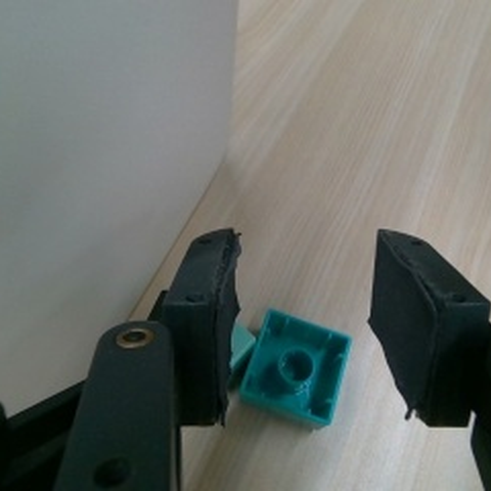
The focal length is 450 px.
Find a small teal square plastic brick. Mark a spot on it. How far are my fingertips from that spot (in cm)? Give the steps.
Where the fingertips would meet: pixel (305, 275), depth ≈ 11.4 cm
Small teal square plastic brick: pixel (291, 385), depth ≈ 15.2 cm
Ahead = object depth − fingertip depth = 15.2 − 11.4 = 3.8 cm
Right of the fingertips ≈ -0.1 cm
Down from the fingertips ≈ 4.1 cm
Straight-line distance = √(ahead² + right² + down²) = √(3.8² + (-0.1)² + 4.1²) = 5.6 cm
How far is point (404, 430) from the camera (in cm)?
16.6
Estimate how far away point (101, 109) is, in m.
0.10
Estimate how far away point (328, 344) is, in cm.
16.4
